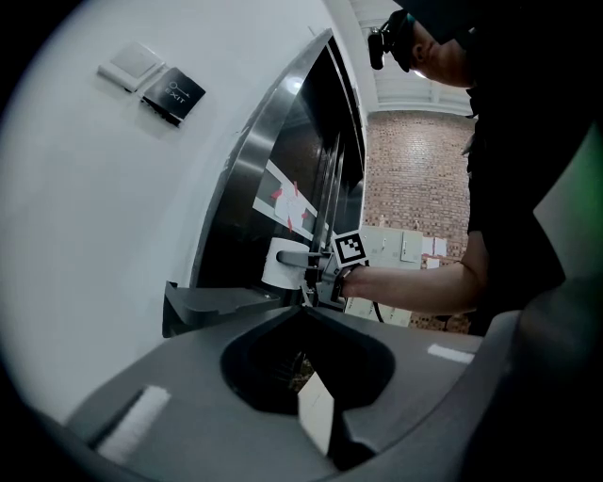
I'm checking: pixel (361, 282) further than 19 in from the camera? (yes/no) no
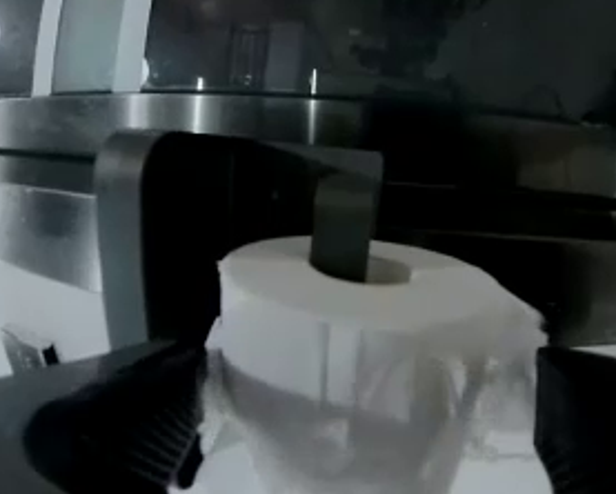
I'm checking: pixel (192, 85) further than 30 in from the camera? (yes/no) no
